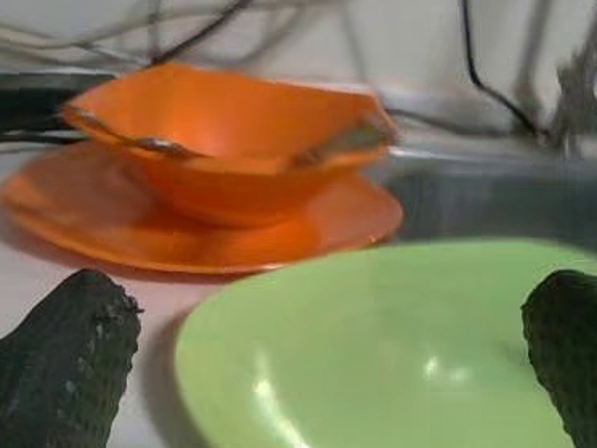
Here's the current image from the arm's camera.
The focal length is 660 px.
[request] Answer this for the image: the point at x=125, y=325 closer to the camera than the point at x=8, y=68? True or false?
[reply] true
[request] How far back from the lens is the point at x=191, y=395?
[reply] 23.3 cm
[request] Work out how far the point at x=345, y=101 is from the camera's viewpoint.
[reply] 44.8 cm
[request] Guess how far the point at x=422, y=137 is from the lens.
[reply] 59.5 cm
